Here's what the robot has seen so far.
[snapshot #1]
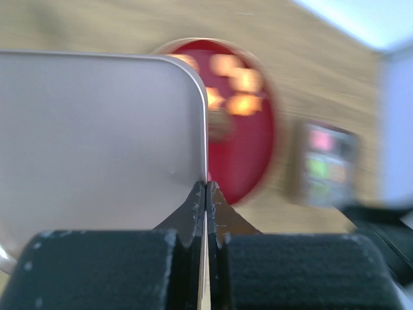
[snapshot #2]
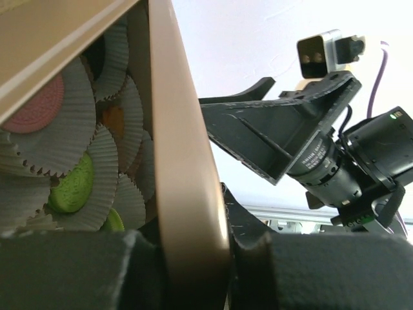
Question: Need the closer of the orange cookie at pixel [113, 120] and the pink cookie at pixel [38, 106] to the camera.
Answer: the pink cookie

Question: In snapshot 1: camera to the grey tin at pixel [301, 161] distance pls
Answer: 52.0 centimeters

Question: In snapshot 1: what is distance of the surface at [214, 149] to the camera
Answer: 45.9 centimeters

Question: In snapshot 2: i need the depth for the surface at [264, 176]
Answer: 19.2 centimeters

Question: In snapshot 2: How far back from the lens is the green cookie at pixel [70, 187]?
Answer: 16.9 centimeters

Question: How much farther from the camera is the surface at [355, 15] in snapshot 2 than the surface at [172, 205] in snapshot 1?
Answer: 23.9 centimeters

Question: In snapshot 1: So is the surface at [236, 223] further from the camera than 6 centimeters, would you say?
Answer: yes

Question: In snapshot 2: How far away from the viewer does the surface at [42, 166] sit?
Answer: 12.2 centimeters

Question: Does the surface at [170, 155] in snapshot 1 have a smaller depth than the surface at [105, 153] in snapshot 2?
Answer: yes

